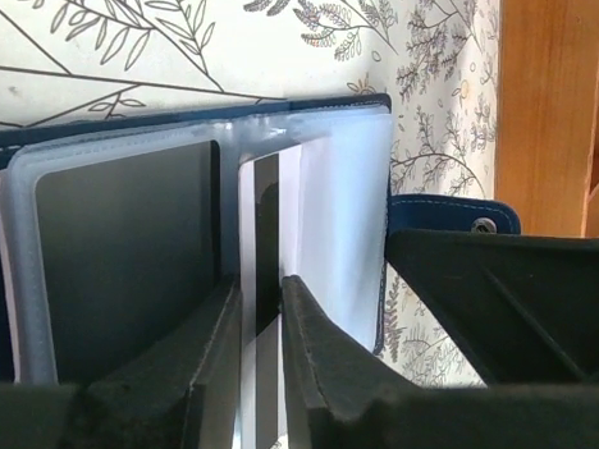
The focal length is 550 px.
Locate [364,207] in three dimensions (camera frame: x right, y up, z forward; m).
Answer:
(0.022, 0.006, 0.188)

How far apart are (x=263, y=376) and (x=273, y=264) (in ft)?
0.101

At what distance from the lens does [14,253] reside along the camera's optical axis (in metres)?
0.090

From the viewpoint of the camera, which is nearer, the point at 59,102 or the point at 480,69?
the point at 59,102

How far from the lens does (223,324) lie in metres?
0.106

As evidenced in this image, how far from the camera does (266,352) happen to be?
0.489 feet

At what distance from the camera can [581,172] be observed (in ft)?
0.960

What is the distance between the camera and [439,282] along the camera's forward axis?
199 millimetres

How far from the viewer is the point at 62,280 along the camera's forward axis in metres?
0.098

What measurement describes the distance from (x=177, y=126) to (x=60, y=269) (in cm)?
4.3

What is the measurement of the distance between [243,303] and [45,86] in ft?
0.221

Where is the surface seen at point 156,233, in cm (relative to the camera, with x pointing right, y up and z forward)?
(-3.1, -0.2, 11.7)

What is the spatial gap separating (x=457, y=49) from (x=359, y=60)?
0.086 m

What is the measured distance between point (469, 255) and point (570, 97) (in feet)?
0.462

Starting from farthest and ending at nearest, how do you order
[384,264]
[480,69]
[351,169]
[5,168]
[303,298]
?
[480,69], [384,264], [351,169], [303,298], [5,168]

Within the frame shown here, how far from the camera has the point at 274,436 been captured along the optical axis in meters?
0.160

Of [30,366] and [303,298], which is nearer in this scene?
[30,366]

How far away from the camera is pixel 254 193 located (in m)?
0.133

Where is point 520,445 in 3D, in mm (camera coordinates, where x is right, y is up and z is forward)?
(13, -13, 32)

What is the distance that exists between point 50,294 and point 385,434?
7.8 centimetres

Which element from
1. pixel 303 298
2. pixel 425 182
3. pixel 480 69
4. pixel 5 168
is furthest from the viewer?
pixel 480 69

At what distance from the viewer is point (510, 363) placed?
0.608 feet

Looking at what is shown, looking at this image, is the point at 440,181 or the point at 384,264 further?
the point at 440,181
